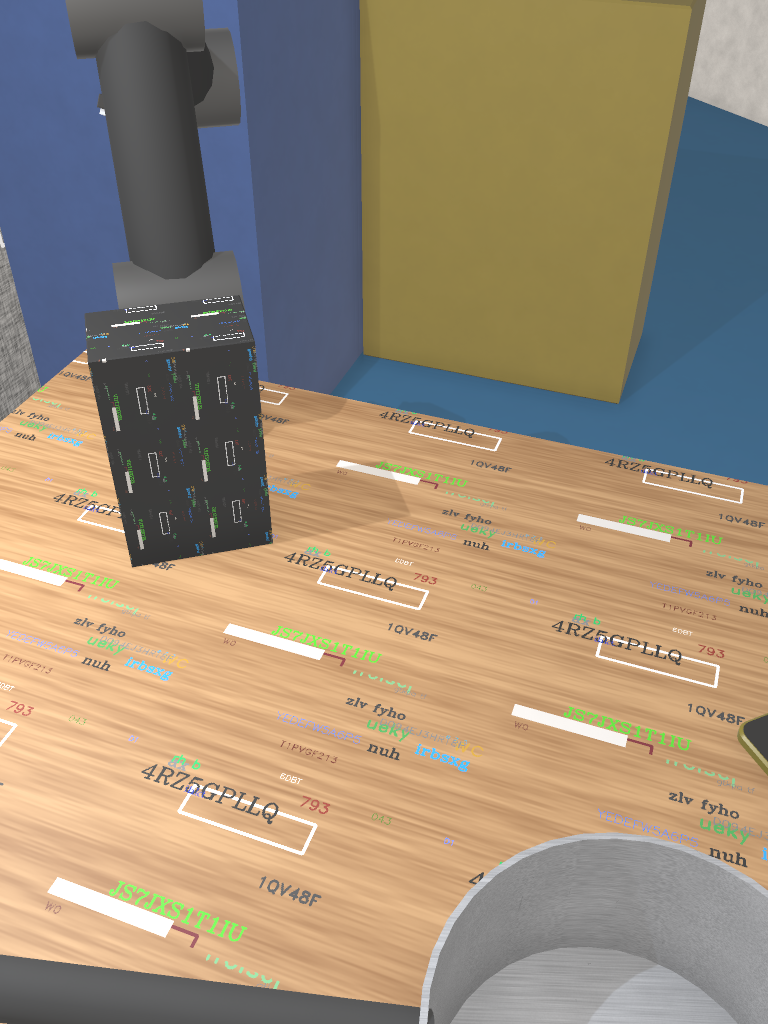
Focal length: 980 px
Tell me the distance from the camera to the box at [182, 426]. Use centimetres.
63.6cm.
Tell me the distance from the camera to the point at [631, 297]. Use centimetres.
184.8cm.
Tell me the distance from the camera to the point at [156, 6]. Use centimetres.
68.1cm.
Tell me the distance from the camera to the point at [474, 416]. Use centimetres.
196.3cm.
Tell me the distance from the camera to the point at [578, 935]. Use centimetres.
47.6cm.
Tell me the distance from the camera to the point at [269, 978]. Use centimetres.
47.4cm.
